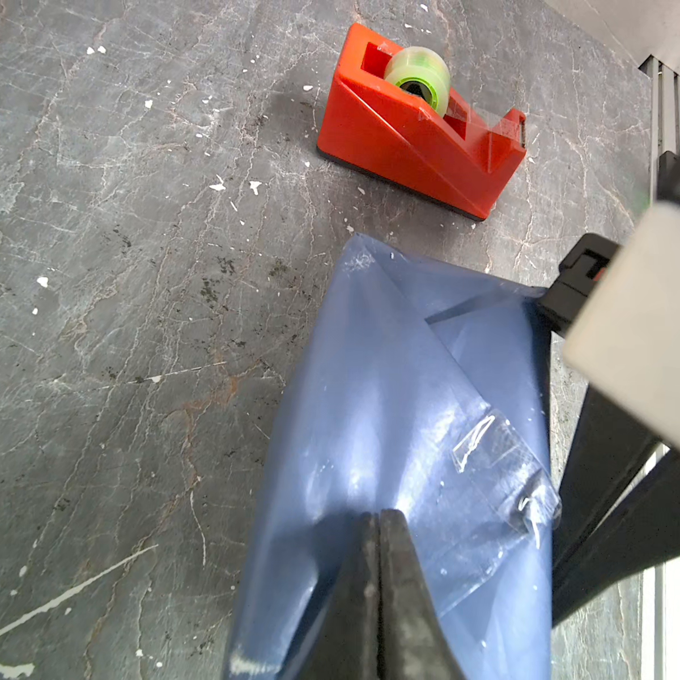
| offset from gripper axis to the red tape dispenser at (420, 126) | 3cm right, 8cm up. |
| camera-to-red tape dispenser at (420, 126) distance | 27cm. |
